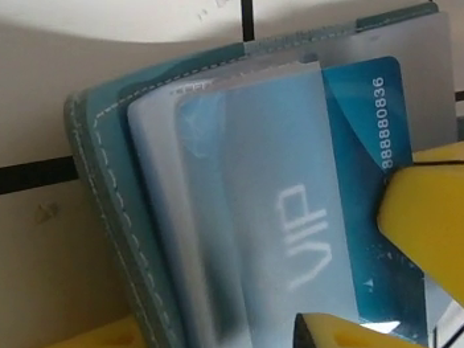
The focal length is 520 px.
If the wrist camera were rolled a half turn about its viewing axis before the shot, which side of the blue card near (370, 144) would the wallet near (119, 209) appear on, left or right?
Right
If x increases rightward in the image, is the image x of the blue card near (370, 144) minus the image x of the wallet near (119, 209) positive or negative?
Positive
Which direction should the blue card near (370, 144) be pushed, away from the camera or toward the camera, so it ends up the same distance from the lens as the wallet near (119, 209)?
Toward the camera
